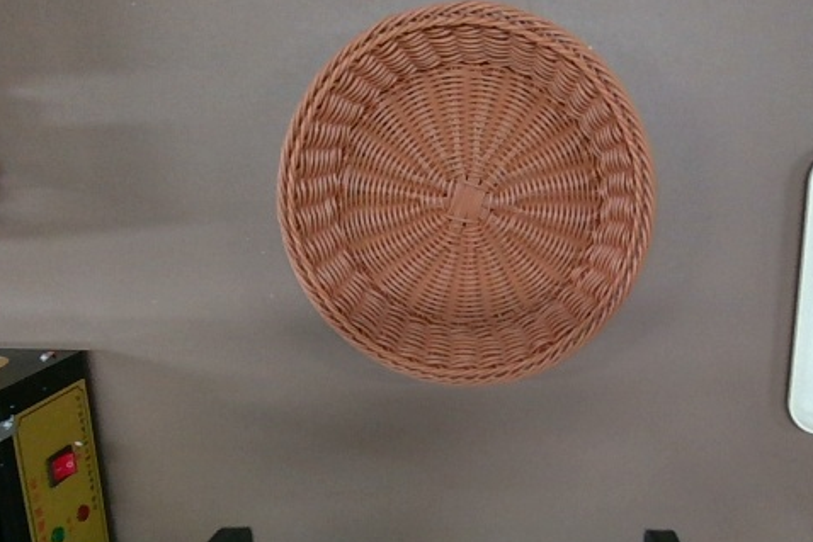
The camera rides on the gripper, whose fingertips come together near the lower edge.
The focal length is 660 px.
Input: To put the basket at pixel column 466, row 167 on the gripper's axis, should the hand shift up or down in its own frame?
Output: up
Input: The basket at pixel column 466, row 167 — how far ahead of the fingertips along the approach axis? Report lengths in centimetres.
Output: 40.9 centimetres
